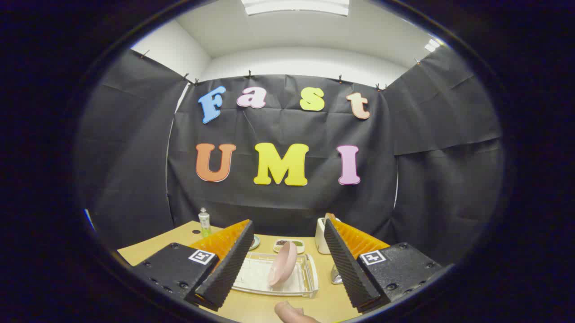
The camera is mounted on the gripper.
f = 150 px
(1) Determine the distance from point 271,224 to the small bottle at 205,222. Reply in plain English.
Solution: Somewhere around 439 mm.
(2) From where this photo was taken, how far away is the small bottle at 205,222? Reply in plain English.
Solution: It's 591 mm away.
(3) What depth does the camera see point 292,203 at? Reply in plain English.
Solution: Looks like 904 mm.
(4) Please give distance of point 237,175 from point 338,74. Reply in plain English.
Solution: Around 1345 mm, point to point.
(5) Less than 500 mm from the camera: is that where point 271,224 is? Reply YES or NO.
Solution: NO.
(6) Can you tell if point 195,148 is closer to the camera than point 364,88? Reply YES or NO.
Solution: YES.
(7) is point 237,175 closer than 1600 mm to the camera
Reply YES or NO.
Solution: YES.
